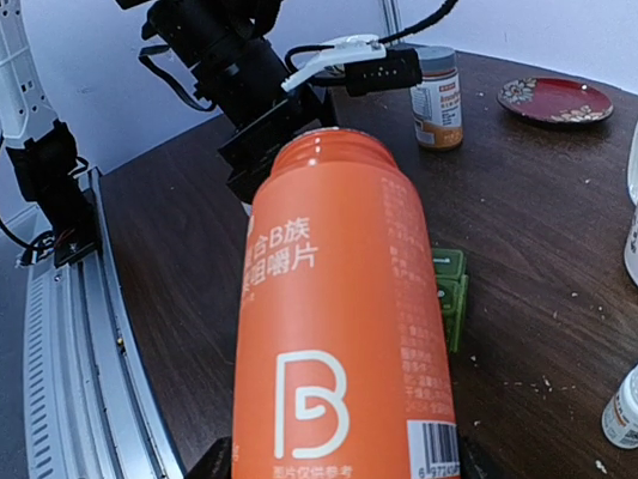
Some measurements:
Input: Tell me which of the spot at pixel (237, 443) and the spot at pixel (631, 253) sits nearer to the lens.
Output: The spot at pixel (237, 443) is closest.
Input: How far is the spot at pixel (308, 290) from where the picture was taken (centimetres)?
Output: That's 8.3 centimeters.
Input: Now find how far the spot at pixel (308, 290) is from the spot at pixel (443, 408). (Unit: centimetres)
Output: That's roughly 3.8 centimeters.
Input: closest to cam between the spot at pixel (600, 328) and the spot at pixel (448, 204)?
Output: The spot at pixel (600, 328), by the look of it.
